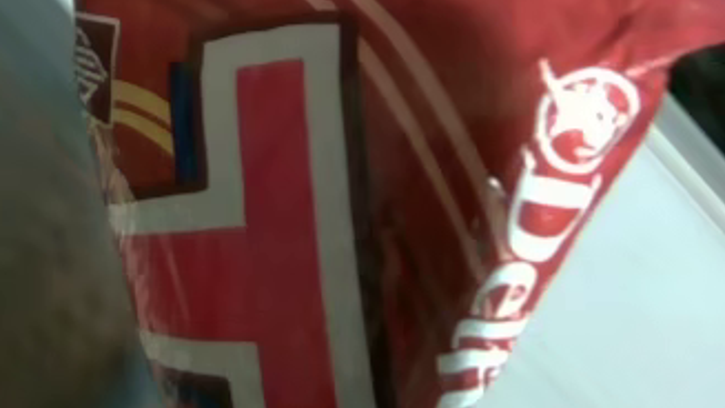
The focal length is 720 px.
Question: Are the camera and the point at column 619, row 398 less than 12in apart?
Answer: no

Question: Pick the farther one: the point at column 54, row 264 or the point at column 715, row 353. Answer in a sentence.
Answer: Comparing the point at column 54, row 264 with the point at column 715, row 353, the object at greater depth is the point at column 715, row 353.

Question: Who's farther from the camera here, the point at column 712, row 233 or the point at column 29, row 123? Answer in a sentence.
Answer: Between the point at column 712, row 233 and the point at column 29, row 123, the object deeper in the scene is the point at column 712, row 233.

Question: Camera-to-point at column 692, row 338 range? Answer in a sentence.
Answer: The distance from the camera to the point at column 692, row 338 is 26in.

Question: Tell me the distance between the point at column 715, row 353 and the point at column 692, row 338. Reply in plain English.
Answer: Straight-line distance, the point at column 715, row 353 to the point at column 692, row 338: 1in.

Question: How far is the point at column 712, row 233 to the point at column 29, row 123? Answer in a sentence.
Answer: distance from the point at column 712, row 233 to the point at column 29, row 123 is roughly 20in

